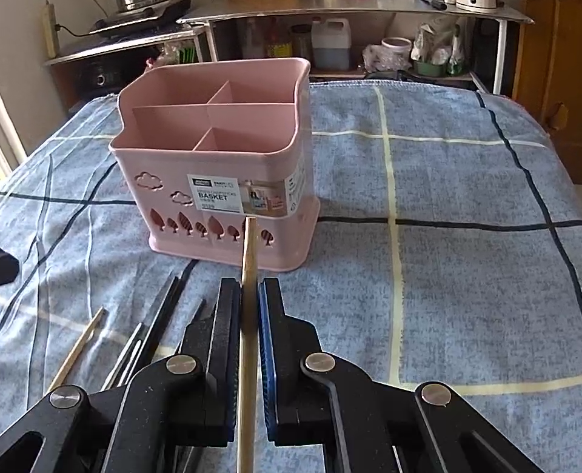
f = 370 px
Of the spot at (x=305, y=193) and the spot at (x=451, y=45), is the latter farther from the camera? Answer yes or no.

Yes

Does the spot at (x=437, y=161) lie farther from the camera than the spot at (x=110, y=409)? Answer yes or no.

Yes

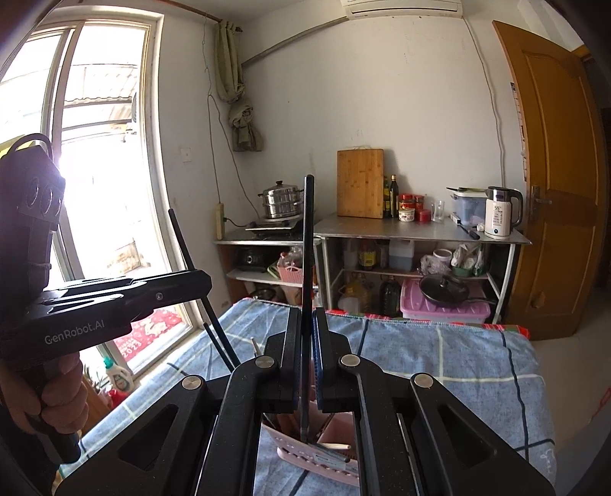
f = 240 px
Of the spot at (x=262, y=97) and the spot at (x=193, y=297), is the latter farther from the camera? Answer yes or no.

No

